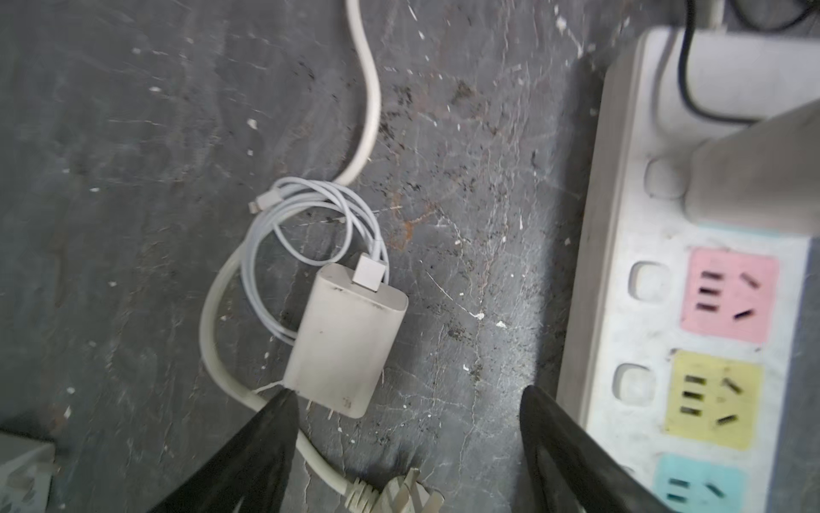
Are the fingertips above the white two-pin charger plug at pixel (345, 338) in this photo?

No

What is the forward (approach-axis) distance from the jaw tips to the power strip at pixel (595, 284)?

0.048 meters

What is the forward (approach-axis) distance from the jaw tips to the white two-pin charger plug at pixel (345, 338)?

0.043 meters

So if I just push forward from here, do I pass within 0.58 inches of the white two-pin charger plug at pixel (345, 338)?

No

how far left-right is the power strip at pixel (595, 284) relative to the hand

Right 0.086 meters

